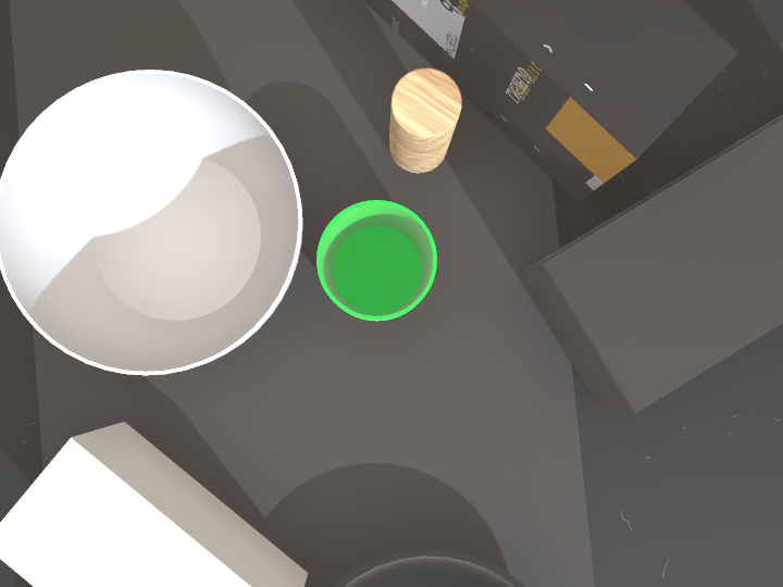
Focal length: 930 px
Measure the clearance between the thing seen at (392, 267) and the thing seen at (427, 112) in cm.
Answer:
~2.5 centimeters.
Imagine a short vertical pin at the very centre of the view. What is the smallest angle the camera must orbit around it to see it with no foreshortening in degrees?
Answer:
~87 degrees.
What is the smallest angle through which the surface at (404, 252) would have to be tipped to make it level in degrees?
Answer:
~0 degrees.
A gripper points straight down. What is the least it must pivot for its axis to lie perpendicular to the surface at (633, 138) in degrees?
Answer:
~0 degrees.
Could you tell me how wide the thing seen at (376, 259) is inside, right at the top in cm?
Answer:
~4.7 centimeters.
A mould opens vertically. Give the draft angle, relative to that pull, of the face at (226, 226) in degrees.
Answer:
~90 degrees.
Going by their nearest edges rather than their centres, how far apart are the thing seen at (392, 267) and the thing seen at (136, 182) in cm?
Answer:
~0.7 centimeters.
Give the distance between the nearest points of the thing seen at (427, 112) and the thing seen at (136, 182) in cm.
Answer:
~4.5 centimeters.
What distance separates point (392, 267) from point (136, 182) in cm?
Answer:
~12.6 centimeters.
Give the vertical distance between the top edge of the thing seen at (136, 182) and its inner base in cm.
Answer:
~5.4 centimeters.
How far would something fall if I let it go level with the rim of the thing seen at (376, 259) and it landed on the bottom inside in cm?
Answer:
~5.2 centimeters.
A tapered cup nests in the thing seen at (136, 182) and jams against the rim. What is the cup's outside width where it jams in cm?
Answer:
~12.2 centimeters.
